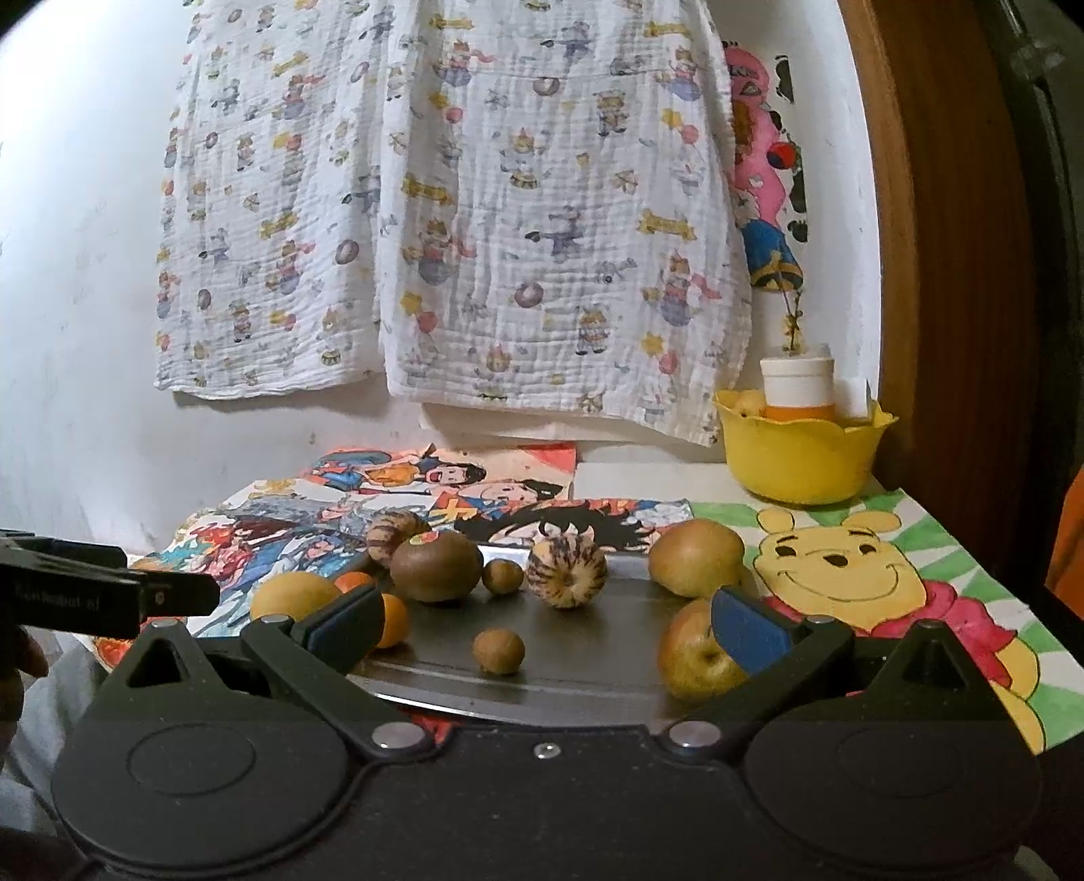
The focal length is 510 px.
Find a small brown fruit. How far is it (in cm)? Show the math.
Location: (498, 652)
Edge pixels: (471, 652), (525, 652)
Apparent size = 525 - 471 = 54 px
Physical size ≈ 2.9 cm
Distance = focal length * physical size / apparent size = 510 * 2.9 / 54 = 27.4 cm
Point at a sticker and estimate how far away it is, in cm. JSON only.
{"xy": [423, 539], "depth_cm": 33.6}
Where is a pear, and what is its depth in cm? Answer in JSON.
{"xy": [695, 653], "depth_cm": 20.0}
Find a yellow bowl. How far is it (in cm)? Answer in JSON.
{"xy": [799, 451], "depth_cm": 44.4}
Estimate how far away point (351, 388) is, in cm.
70.1
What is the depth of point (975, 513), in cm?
47.3
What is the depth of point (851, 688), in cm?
7.6
